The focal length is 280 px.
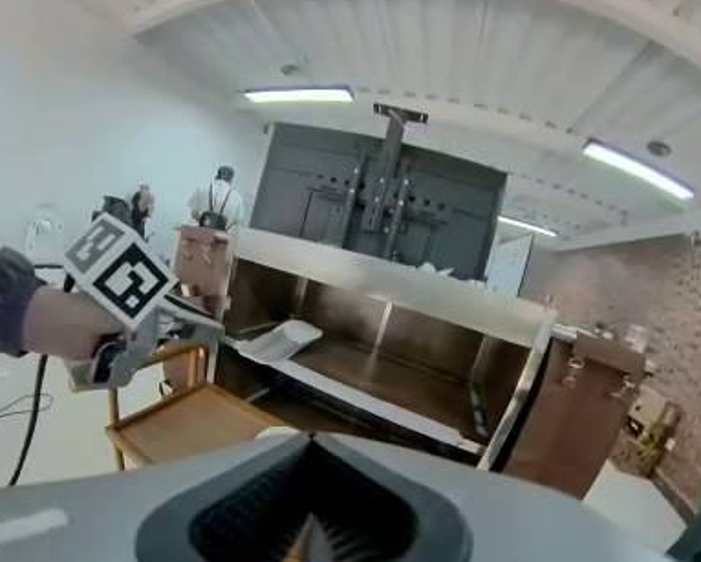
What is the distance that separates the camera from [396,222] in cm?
116.5

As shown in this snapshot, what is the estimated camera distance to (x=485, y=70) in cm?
202.0

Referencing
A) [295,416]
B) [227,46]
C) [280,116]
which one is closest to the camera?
[295,416]

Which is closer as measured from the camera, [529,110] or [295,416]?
[295,416]

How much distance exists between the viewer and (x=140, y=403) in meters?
1.20

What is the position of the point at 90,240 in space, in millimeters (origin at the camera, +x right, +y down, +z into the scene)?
(-239, -41, 192)

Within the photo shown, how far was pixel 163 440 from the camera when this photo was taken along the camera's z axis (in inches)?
16.40

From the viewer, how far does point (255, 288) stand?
829 millimetres

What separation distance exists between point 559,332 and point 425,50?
2.53 meters

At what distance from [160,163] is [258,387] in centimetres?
253.0

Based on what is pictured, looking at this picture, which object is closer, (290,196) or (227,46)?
(290,196)

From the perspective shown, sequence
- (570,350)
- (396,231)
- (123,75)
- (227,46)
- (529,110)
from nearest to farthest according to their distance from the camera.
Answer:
(570,350)
(396,231)
(123,75)
(227,46)
(529,110)

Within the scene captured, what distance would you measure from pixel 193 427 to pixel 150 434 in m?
0.09

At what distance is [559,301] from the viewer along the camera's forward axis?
184.39 inches

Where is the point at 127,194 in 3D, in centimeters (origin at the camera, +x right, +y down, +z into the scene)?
(-201.7, -82.7, 201.9)

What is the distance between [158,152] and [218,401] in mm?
2735

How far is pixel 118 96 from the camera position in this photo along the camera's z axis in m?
1.68

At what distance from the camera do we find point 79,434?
31.99 inches

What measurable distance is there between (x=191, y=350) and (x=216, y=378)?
0.648ft

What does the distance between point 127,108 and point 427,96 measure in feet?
9.58

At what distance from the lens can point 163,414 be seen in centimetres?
48.5

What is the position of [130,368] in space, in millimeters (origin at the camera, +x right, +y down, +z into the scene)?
(-224, 90, 224)

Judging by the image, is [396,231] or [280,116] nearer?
[396,231]
